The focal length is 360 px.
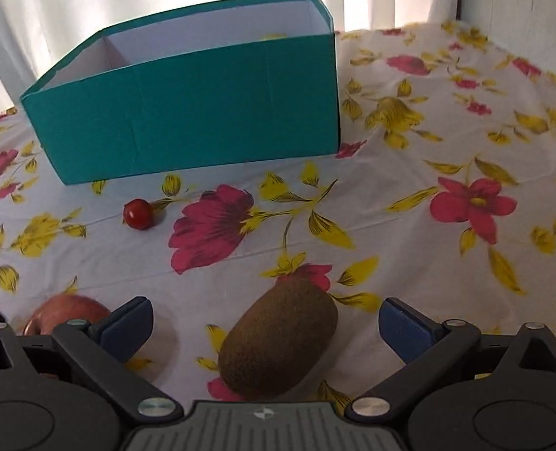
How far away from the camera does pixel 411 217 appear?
250mm

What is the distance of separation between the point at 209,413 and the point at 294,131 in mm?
265

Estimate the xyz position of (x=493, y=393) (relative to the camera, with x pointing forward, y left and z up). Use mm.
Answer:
(56, -42, -33)

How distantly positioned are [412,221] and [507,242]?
2.95 inches

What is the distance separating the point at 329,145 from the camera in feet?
1.00

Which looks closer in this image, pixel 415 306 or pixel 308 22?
pixel 415 306

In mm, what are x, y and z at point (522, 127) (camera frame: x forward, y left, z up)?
(319, -266, 103)

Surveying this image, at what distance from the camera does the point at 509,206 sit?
0.25 m

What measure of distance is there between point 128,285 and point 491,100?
0.43 m

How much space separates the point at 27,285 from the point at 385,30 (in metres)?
0.63

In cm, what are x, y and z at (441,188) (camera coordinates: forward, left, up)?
(26.5, -12.9, 2.8)

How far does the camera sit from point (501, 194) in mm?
258

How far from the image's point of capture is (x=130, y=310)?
111 mm

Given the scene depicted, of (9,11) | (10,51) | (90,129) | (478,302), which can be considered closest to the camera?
(478,302)

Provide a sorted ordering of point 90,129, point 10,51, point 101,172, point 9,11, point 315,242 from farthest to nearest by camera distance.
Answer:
point 10,51, point 9,11, point 101,172, point 90,129, point 315,242

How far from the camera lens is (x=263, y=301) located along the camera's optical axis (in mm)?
184

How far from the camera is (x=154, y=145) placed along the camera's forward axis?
30.1 cm

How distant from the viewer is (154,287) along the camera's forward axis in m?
0.23

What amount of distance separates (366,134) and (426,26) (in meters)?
0.39

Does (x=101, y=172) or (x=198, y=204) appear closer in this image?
(x=198, y=204)

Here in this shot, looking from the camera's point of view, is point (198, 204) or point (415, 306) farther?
point (198, 204)

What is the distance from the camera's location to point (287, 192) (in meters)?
0.28
